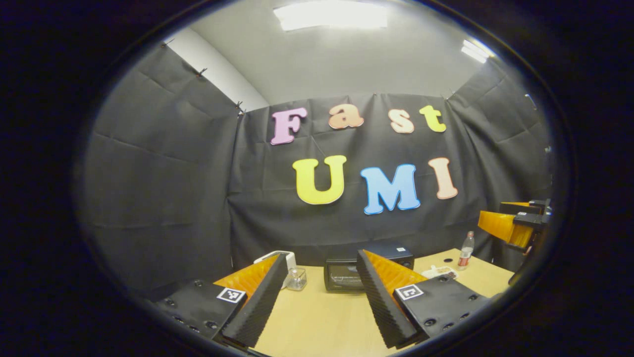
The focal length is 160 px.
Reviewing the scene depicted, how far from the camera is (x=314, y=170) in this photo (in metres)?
1.033

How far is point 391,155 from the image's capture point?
3.197ft

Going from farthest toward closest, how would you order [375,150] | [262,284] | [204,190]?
[375,150]
[204,190]
[262,284]

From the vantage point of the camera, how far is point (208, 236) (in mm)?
755

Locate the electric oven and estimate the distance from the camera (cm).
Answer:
[346,273], 52.9 cm

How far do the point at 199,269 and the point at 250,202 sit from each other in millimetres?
645

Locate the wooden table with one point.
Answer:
[322,322]

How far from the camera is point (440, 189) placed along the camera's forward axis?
830mm

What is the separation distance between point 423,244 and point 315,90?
9.390 feet

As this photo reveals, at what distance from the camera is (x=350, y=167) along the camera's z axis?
100.0 centimetres

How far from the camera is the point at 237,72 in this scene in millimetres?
1751

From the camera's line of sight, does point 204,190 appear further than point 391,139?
No

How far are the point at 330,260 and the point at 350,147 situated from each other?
802 millimetres

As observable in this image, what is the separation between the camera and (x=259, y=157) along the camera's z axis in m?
1.150

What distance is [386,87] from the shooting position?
205.2cm

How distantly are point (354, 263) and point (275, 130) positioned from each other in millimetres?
1177

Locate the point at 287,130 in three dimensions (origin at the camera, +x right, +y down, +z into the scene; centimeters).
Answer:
(-23.9, -45.8, 118.6)

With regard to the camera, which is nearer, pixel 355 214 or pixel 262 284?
pixel 262 284

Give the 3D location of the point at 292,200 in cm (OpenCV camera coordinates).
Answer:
(-15.7, 13.9, 99.1)
